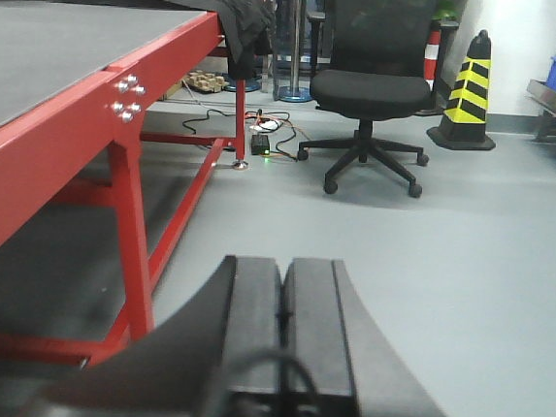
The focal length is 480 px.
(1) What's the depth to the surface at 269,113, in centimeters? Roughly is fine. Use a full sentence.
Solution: The surface at 269,113 sits 306cm from the camera.
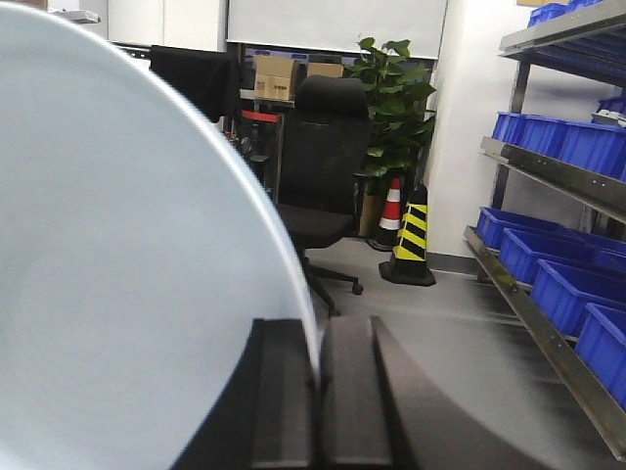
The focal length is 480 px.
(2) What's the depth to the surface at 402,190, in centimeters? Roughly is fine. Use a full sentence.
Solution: The surface at 402,190 sits 353cm from the camera.
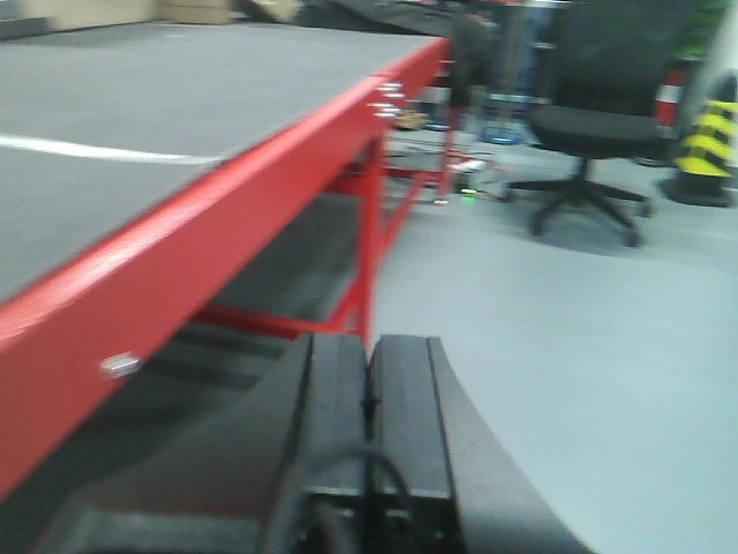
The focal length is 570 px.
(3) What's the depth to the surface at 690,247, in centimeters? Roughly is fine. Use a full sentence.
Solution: The surface at 690,247 sits 232cm from the camera.
